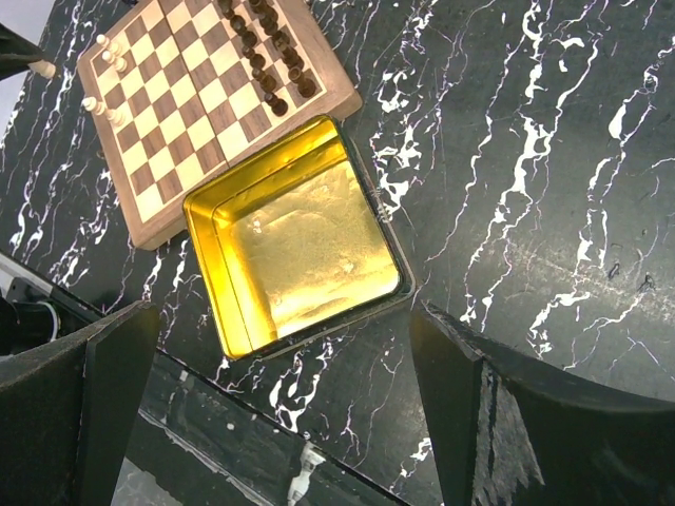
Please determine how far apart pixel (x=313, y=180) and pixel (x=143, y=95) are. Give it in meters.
0.243
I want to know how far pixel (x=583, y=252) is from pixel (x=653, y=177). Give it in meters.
0.071
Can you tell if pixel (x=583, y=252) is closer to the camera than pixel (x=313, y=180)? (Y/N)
Y
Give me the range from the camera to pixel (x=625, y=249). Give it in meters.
0.348
